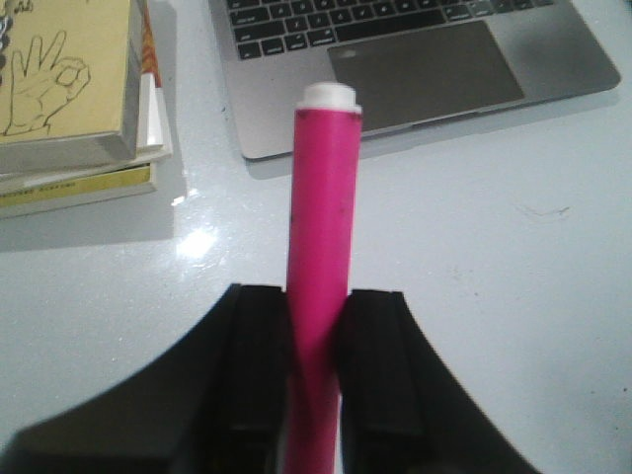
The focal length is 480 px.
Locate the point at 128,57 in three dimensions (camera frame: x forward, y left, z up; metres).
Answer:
(0.308, 0.119, 0.099)

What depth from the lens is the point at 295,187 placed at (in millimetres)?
103

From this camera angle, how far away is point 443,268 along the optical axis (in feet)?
1.053

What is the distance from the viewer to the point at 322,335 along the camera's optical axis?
107 millimetres

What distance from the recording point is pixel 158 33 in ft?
1.342

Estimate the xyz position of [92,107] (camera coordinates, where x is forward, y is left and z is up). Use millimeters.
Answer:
(288, 132, 64)

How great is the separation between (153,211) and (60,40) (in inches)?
4.82

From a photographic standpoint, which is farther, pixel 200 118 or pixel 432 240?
pixel 200 118

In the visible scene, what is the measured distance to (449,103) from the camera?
370 millimetres

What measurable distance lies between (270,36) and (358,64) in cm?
7.7

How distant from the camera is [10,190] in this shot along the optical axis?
0.317 meters

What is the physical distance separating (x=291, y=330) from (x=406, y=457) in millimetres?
42

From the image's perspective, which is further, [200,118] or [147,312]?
[200,118]

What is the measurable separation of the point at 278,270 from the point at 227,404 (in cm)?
24.1

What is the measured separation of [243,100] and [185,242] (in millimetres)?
118

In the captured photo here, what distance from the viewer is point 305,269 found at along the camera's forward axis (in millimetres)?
104

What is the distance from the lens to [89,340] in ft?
0.970

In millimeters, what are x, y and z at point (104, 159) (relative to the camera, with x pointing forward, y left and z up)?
(303, 132, 35)

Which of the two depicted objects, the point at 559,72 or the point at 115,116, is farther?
the point at 559,72

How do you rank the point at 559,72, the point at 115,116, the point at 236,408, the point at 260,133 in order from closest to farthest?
the point at 236,408 → the point at 115,116 → the point at 260,133 → the point at 559,72

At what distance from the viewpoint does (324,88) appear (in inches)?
3.97

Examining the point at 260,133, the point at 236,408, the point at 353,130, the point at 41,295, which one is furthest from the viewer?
the point at 260,133

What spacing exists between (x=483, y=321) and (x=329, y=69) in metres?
0.218
